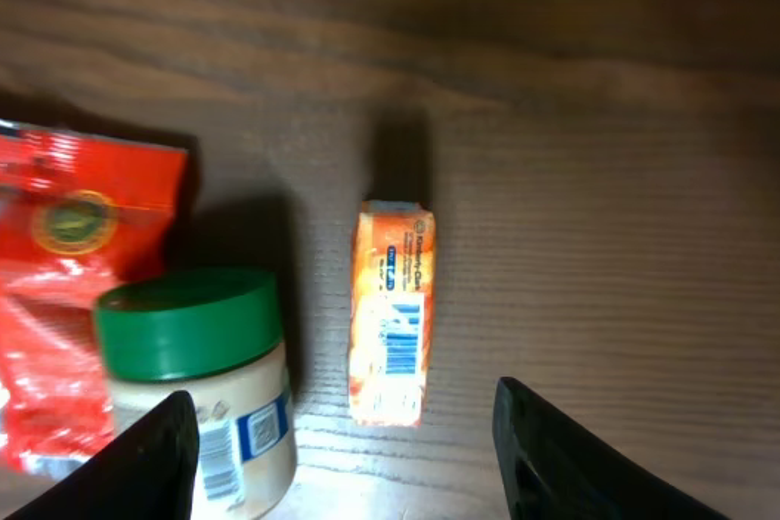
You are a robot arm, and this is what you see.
What's the forward offset of the green-lidded jar near 188,327 from the fingertips along the tool axis? Use millimeters. Return JSON.
=> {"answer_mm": 55}
Do I correct left or right to get aligned with the red snack bag near 40,203? Return JSON.
=> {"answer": "left"}
Should the TCP slide left or right to align with the green-lidded jar near 188,327? Return JSON.
=> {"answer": "left"}
would 200 mm of forward travel leave the gripper short of the red snack bag near 40,203
Return JSON.
=> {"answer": false}
